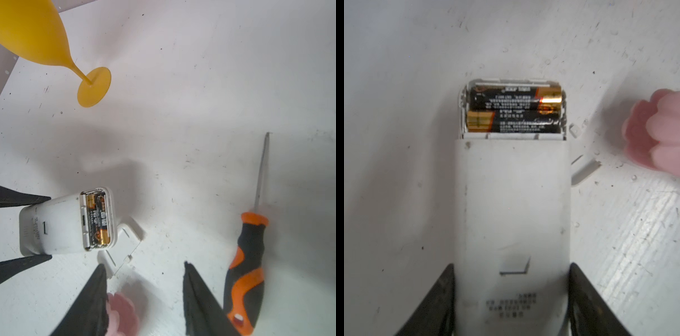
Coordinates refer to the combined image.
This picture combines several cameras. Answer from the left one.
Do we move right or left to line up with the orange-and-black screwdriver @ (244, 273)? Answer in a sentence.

To center on the orange-and-black screwdriver @ (244, 273), the arm must translate right.

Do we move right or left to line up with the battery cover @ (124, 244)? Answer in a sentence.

To center on the battery cover @ (124, 244), the arm must translate left.

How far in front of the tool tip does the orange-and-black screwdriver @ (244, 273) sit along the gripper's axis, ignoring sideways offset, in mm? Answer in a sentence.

To be level with the orange-and-black screwdriver @ (244, 273), the gripper must still advance 28 millimetres.

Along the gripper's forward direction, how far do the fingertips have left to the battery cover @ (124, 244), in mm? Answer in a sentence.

The forward distance from the fingertips along the tool axis to the battery cover @ (124, 244) is 90 millimetres.

